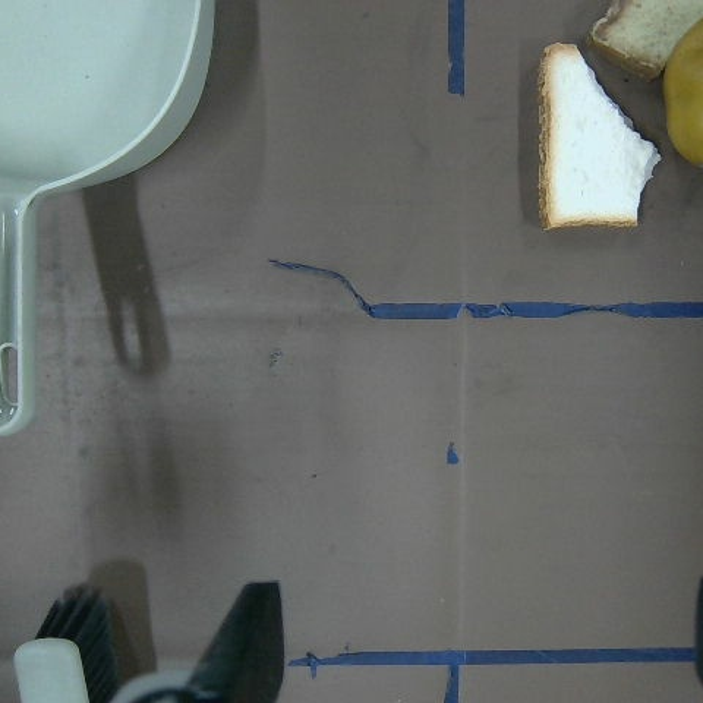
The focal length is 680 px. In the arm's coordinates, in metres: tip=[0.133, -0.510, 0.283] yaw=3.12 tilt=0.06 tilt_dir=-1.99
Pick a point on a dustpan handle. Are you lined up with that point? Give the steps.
Dustpan handle: pixel (2, 315)
Spot straight below the gripper: (446, 414)
Offset right in the image ≈ -0.238 m
Offset up in the image ≈ 0.070 m
Image right, in the arm's axes = (cos(yaw), sin(yaw)) = (cos(3.12), sin(3.12)) = (-1.000, 0.022)
Image up, in the arm's axes = (-sin(yaw), cos(yaw)) = (-0.022, -1.000)
Move = offset right × image right + offset up × image up = -0.238 × (-1.000, 0.022) + 0.070 × (-0.022, -1.000) = (0.236, -0.075) m
New position = tip + move = (0.133, -0.510) + (0.236, -0.075) = (0.369, -0.585) m
Distance to move = √(0.236² + (-0.075)²) = 0.248 m
Lined up (within 0.02 m)? 0.248 ≥ 0.02, so no
